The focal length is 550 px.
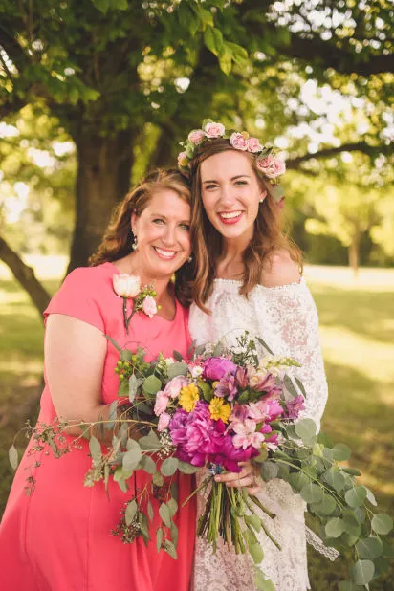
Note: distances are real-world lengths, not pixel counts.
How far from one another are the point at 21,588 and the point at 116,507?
684 mm

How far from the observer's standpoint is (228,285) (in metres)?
3.18

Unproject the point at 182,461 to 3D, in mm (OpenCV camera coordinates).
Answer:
(-60, 672, 2220)

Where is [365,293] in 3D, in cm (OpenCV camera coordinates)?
(799, -12, 2597)

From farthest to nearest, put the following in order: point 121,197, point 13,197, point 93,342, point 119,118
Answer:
point 13,197, point 121,197, point 119,118, point 93,342

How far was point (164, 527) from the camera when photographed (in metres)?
2.62

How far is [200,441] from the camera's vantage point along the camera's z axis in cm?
212

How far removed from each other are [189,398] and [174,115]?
3.56 metres

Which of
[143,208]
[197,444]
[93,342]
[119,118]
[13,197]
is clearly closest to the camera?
[197,444]

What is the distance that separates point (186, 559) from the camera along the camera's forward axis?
2860 mm

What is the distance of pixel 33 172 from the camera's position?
931cm

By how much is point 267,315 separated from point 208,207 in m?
0.67

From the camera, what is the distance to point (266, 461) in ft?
7.62

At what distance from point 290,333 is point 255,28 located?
2.73 m

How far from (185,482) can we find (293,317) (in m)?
1.02

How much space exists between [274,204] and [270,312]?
28.8 inches

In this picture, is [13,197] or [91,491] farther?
[13,197]

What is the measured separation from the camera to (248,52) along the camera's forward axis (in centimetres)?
422

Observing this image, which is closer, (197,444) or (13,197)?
(197,444)

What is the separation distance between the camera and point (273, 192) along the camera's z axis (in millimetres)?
3247

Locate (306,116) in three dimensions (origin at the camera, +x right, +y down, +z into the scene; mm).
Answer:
(1320, -2164, 6583)

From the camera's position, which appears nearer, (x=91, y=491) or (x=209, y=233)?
(x=91, y=491)

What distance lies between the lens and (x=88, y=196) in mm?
5400
